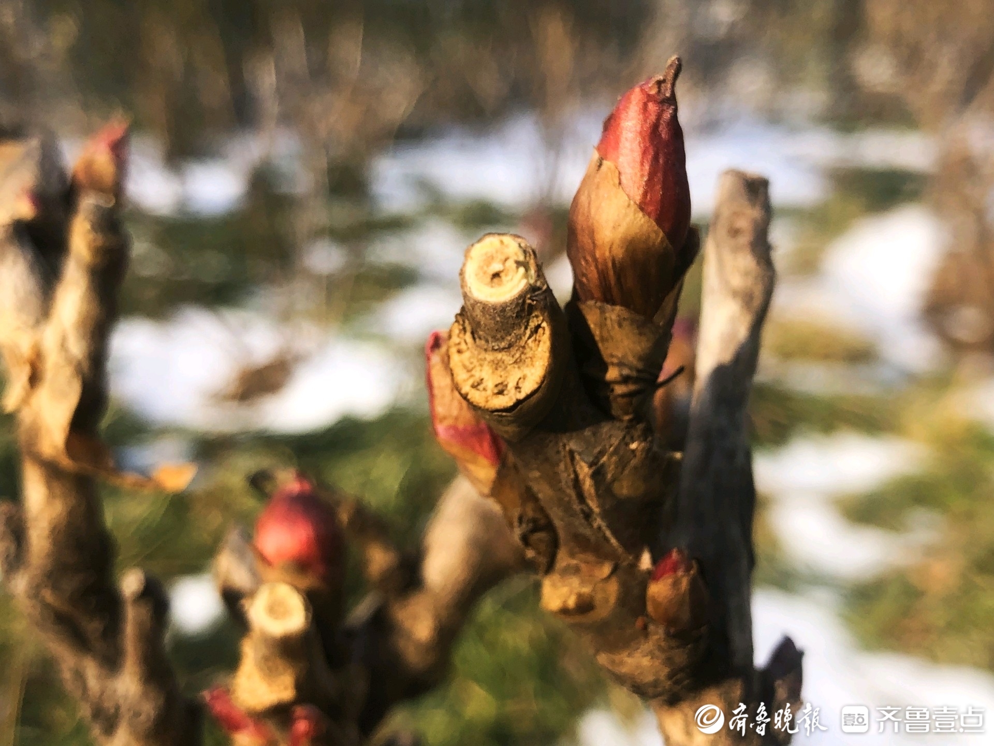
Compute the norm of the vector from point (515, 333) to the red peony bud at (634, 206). Looks like 0.7 inches.
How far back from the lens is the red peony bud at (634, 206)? 3.3 inches from the camera.
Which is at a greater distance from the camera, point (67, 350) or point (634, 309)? Probably point (67, 350).
